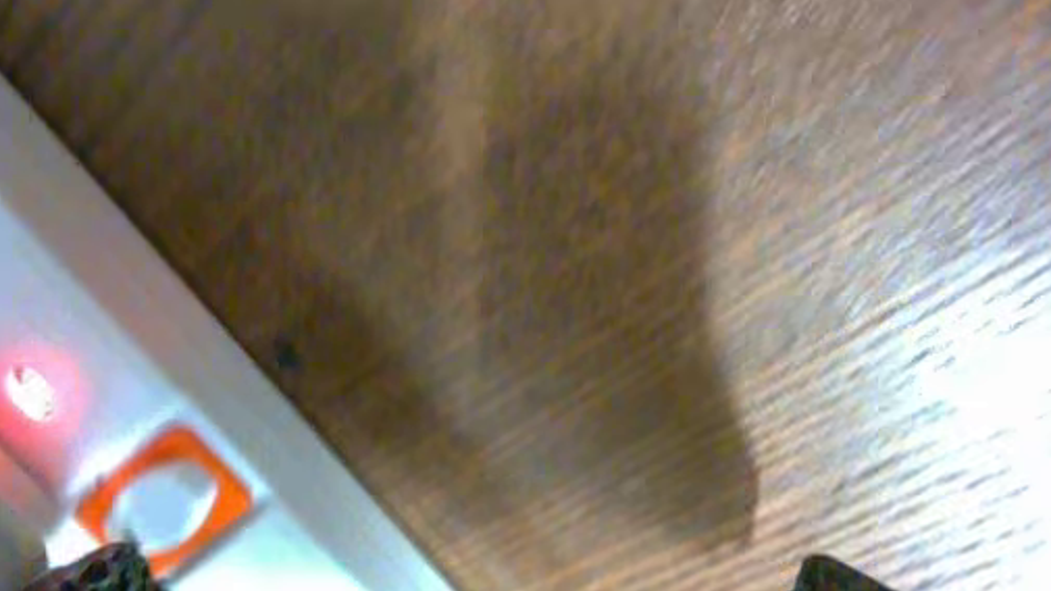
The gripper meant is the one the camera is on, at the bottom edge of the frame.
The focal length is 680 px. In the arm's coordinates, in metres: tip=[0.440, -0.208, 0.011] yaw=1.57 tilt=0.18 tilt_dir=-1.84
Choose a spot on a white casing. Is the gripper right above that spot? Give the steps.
White casing: at (331, 567)
Going straight down, the gripper lands at: (493, 499)
Error right in the image ≈ -0.021 m
Error up in the image ≈ -0.001 m
Image right, in the arm's axes = (cos(yaw), sin(yaw)) = (cos(1.57), sin(1.57)) = (0.001, 1.000)
Image up, in the arm's axes = (-sin(yaw), cos(yaw)) = (-1.000, 0.001)
Move = error right · image right + error up · image up = -0.021 · (0.001, 1.000) + (-0.001) · (-1.000, 0.001) = (0.001, -0.021) m
New position = tip + move = (0.440, -0.208) + (0.001, -0.021) = (0.441, -0.229) m
Length of the move = √(0.001² + (-0.021)²) = 0.021 m
Lined up (within 0.02 m)? 0.021 ≥ 0.02, so no
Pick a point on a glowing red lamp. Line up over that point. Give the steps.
Glowing red lamp: at (28, 396)
Going straight down, the gripper lands at: (493, 499)
Error right in the image ≈ -0.059 m
Error up in the image ≈ 0.026 m
Image right, in the arm's axes = (cos(yaw), sin(yaw)) = (cos(1.57), sin(1.57)) = (0.001, 1.000)
Image up, in the arm's axes = (-sin(yaw), cos(yaw)) = (-1.000, 0.001)
Move = error right · image right + error up · image up = -0.059 · (0.001, 1.000) + 0.026 · (-1.000, 0.001) = (-0.026, -0.059) m
New position = tip + move = (0.440, -0.208) + (-0.026, -0.059) = (0.414, -0.267) m
Length of the move = √((-0.026)² + (-0.059)²) = 0.064 m
Lined up before the move (within 0.02 m)? 0.064 ≥ 0.02, so no
